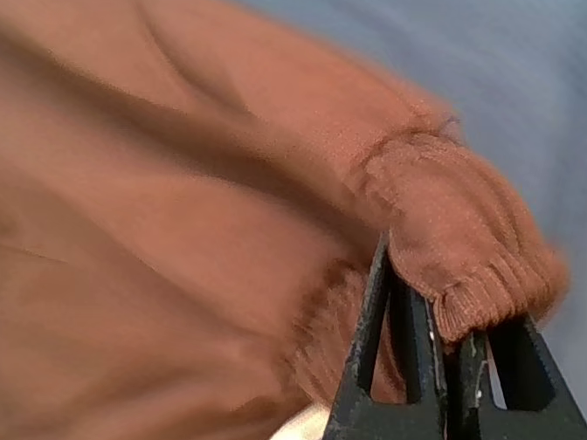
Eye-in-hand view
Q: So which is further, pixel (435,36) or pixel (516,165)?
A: pixel (435,36)
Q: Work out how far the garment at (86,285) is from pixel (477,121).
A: 8.2 in
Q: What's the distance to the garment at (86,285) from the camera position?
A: 10.2 in
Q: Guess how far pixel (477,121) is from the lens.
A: 11.7 in
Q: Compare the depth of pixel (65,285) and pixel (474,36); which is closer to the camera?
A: pixel (65,285)
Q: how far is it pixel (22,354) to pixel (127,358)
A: 2.0 in
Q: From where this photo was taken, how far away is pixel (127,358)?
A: 9.6 in
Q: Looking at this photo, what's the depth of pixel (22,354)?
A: 10.3 in
